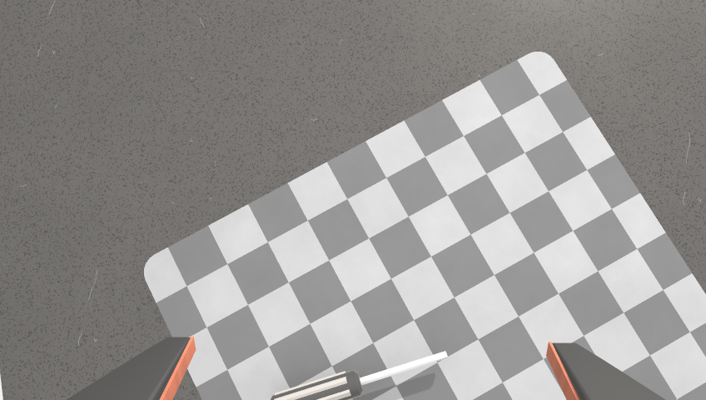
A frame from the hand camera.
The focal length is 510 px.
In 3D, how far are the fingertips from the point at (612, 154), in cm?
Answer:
Distance is 39.9 cm.
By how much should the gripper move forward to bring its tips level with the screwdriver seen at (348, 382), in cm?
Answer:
20.5 cm from the fingertips.
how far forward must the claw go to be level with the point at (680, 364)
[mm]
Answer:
234 mm along the approach axis.
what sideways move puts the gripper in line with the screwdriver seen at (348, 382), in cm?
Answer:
1.5 cm to the left, approximately.
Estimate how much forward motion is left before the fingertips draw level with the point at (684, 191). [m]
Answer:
0.313 m or so.
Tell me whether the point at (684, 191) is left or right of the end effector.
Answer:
Right, as far as I can tell.
